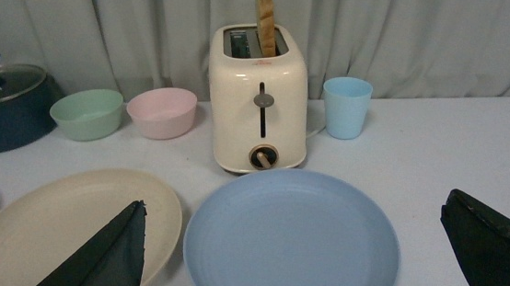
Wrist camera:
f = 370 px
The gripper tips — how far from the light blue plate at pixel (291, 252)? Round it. roughly 33 centimeters
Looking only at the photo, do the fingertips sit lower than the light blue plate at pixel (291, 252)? no
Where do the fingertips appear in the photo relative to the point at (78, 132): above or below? below
